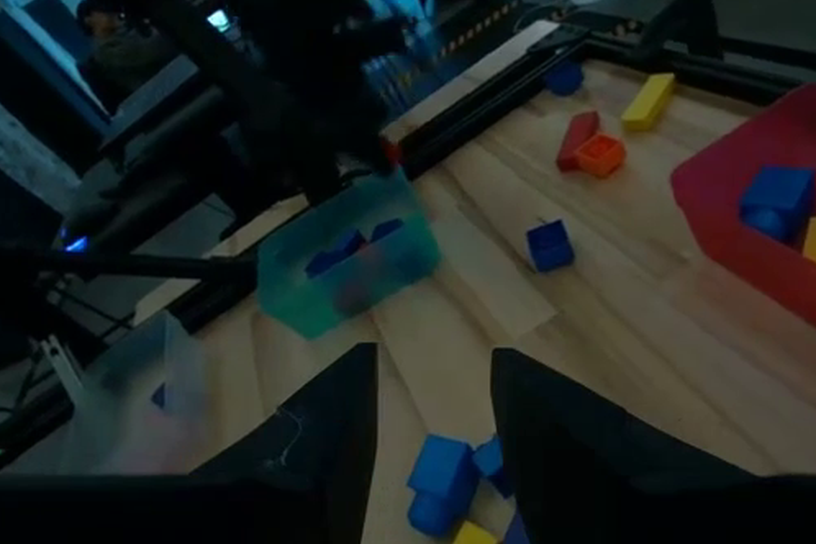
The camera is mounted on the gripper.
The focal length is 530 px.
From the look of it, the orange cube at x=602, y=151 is 49.1 cm from the camera.
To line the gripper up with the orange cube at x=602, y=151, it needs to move 18.6 cm right.
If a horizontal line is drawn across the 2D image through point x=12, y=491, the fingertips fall above it.
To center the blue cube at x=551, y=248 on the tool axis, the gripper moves 12.3 cm right and 7.9 cm down.
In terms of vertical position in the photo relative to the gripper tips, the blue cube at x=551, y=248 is further up.
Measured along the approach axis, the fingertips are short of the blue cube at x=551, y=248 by 32.5 cm.
